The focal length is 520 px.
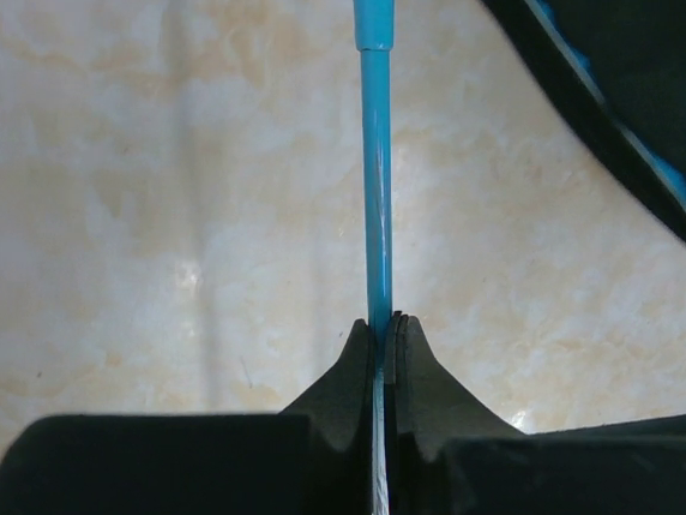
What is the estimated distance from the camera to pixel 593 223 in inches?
11.21

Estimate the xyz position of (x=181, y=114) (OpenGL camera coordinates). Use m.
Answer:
(-0.063, 0.056, -0.211)

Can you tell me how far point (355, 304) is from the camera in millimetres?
259

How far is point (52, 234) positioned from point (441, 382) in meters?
0.18

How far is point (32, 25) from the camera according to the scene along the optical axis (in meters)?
0.19

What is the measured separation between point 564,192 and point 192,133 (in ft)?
0.62

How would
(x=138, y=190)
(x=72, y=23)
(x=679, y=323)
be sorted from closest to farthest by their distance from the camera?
(x=72, y=23), (x=138, y=190), (x=679, y=323)

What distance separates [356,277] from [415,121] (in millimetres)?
79

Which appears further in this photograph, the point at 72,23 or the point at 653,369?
the point at 653,369

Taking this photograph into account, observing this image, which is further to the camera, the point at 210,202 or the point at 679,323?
the point at 679,323

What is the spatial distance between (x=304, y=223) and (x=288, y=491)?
0.20 m

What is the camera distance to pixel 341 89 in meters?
0.22

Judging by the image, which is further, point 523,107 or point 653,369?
point 653,369

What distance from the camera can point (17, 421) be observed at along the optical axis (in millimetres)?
233

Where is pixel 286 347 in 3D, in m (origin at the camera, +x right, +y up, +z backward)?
(-0.027, -0.044, -0.257)

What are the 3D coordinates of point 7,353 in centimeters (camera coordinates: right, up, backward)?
(-13.7, -3.9, -22.3)

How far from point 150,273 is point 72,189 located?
4.4 cm

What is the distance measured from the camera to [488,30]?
23.2 centimetres

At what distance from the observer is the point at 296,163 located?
0.23 m

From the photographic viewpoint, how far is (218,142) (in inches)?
8.58

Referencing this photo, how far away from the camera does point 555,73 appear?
24.0cm

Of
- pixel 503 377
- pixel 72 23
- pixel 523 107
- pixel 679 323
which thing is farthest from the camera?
pixel 679 323

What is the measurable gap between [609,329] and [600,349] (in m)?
0.01
